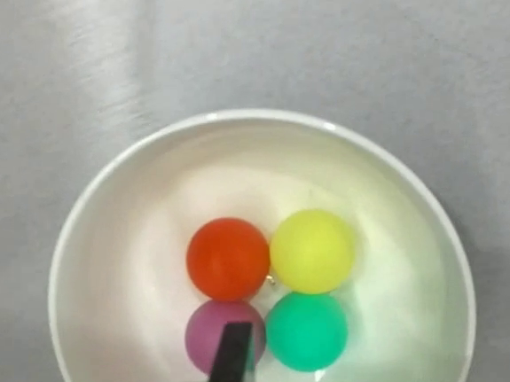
If the yellow ball @ [311, 242] is dragged toward the purple ball @ [232, 308], which side of the yellow ball @ [311, 242] leads, left or right?
left
Quick one: tapping the red ball @ [229, 251] to move it farther from the yellow ball @ [311, 242]. left or right side, as seen in the image?
right
Which arrow key, left or right, moves a cursor on this image from the green ball @ [308, 332] toward the red ball @ [229, 251]?
left
